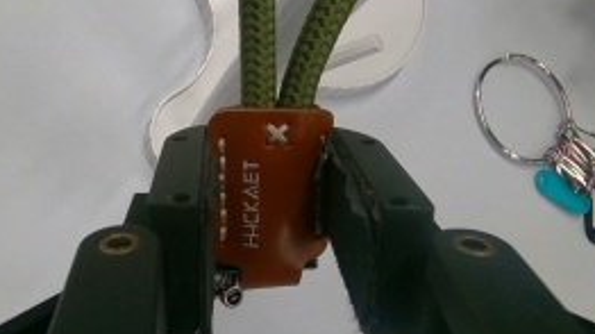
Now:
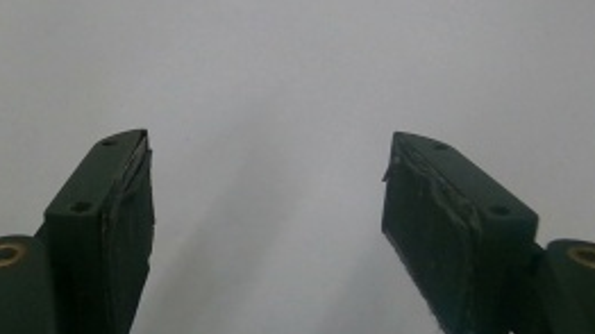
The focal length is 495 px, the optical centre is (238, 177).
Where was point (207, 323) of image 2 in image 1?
out of view
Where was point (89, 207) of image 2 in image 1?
on the gripper
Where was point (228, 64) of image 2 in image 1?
out of view
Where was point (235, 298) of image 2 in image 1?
out of view
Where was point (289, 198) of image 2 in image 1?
out of view
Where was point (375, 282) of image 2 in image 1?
out of view
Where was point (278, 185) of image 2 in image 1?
out of view
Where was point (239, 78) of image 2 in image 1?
out of view
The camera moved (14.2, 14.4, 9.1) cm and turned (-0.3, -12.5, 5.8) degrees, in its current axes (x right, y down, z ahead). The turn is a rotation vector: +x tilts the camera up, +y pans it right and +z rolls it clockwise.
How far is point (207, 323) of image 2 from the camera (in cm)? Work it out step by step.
Same point in image 1: out of view, so can't triangulate
Depth: about 14.9 cm
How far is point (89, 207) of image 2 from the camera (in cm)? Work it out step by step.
Same point in image 1: it moves with the camera, so can't triangulate
Depth: about 7.8 cm
